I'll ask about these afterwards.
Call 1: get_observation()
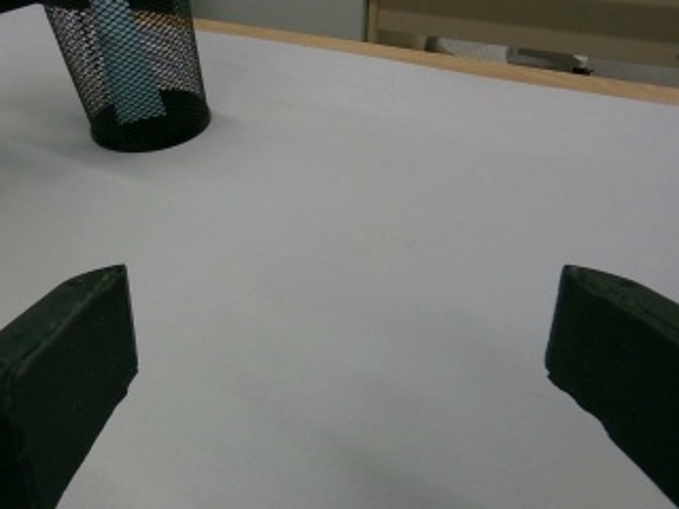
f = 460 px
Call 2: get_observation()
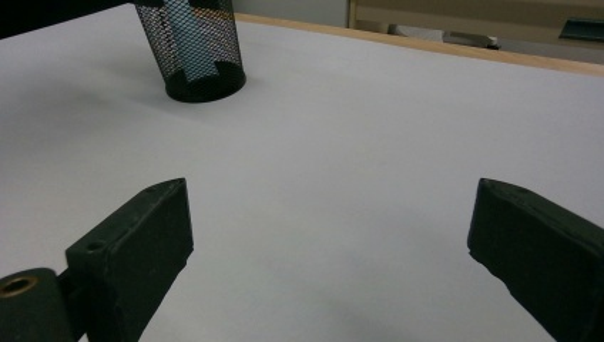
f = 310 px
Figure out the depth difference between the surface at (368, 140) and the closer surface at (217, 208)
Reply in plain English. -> Depth-wise, the surface at (368, 140) exceeds the surface at (217, 208) by 47 mm.
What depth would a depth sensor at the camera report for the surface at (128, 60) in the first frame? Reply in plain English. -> Seen from the camera, the surface at (128, 60) in the first frame lies at a depth of 252 mm.
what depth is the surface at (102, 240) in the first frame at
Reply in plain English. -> The estimated depth of the surface at (102, 240) in the first frame from the camera is 222 mm.
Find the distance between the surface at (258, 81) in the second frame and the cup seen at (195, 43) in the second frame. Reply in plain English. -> The distance of the surface at (258, 81) in the second frame from the cup seen at (195, 43) in the second frame is about 77 mm.
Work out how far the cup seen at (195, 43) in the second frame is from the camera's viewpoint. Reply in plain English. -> The camera is separated from the cup seen at (195, 43) in the second frame by 265 mm.
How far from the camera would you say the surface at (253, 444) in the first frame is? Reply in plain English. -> Along the camera's viewing axis, the surface at (253, 444) in the first frame is 149 mm out.
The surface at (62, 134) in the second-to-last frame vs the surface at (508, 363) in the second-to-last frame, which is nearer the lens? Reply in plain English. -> Looking at the surface at (62, 134) in the second-to-last frame and the surface at (508, 363) in the second-to-last frame, what sits nearer the lens is the surface at (508, 363) in the second-to-last frame.
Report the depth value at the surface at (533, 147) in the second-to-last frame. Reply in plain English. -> From the look of it, the surface at (533, 147) in the second-to-last frame is 297 mm from the camera.
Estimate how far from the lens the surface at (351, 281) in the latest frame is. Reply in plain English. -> From the lens, the surface at (351, 281) in the latest frame is about 157 mm away.
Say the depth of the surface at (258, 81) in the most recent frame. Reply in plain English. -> The estimated depth of the surface at (258, 81) in the most recent frame from the camera is 325 mm.
